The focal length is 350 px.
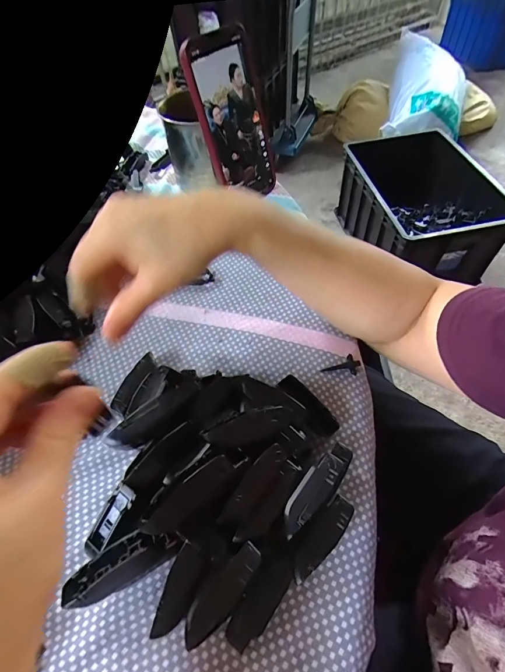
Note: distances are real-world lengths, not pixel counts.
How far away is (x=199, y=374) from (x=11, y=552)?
18.6 cm

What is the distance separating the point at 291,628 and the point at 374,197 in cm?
129.2

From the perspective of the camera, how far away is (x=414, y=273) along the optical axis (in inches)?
11.58

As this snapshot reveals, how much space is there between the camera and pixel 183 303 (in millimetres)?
341

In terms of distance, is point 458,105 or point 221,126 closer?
point 221,126

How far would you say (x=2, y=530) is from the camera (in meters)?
0.116

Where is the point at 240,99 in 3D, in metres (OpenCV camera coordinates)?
(-0.013, -0.253, 0.368)

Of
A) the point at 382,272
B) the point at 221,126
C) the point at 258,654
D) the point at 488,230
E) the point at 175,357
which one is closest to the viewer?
the point at 258,654

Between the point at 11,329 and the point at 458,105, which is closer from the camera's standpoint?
the point at 11,329

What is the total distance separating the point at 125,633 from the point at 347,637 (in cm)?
12.8

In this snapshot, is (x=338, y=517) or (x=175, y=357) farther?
(x=175, y=357)

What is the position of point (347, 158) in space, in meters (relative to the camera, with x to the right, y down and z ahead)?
(0.385, -0.719, 1.393)

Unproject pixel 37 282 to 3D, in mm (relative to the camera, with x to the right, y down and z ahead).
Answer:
(-196, -49, 315)

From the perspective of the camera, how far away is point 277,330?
0.316 meters

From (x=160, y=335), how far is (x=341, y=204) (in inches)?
61.20

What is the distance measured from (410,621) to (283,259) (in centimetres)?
38.7

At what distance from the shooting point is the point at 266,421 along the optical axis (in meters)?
0.215

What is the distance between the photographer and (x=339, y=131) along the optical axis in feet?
6.839

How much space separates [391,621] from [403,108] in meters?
2.145

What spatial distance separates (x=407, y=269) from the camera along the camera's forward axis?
0.954 feet

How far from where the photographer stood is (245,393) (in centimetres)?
24.9

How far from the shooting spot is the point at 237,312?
12.98 inches

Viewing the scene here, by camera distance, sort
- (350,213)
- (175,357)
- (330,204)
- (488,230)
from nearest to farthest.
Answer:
(175,357)
(488,230)
(350,213)
(330,204)
